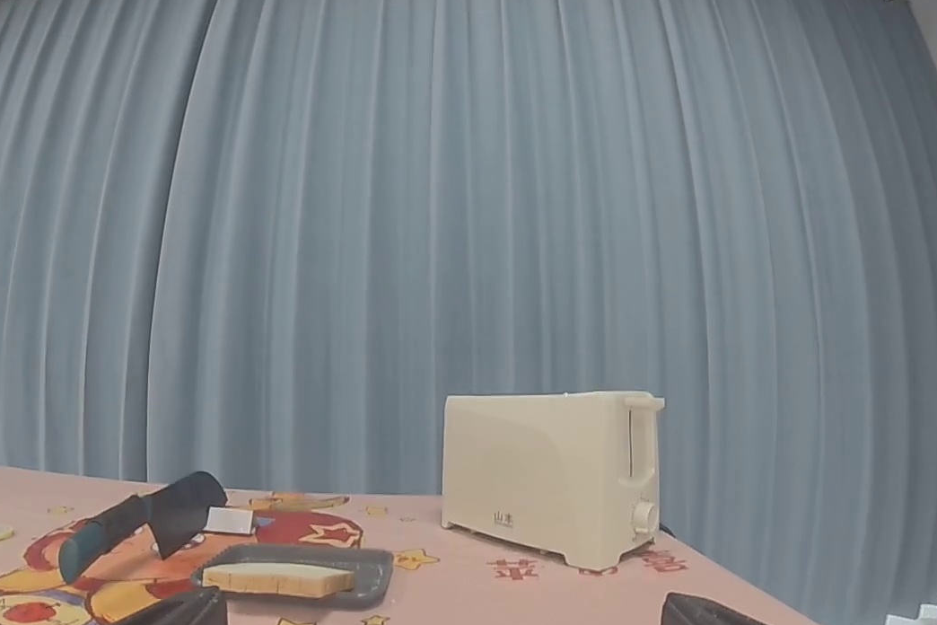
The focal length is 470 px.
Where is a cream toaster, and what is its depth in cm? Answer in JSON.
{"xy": [547, 471], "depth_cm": 42.7}
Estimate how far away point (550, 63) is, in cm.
127.4
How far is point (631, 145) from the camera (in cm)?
125.2
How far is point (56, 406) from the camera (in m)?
1.218
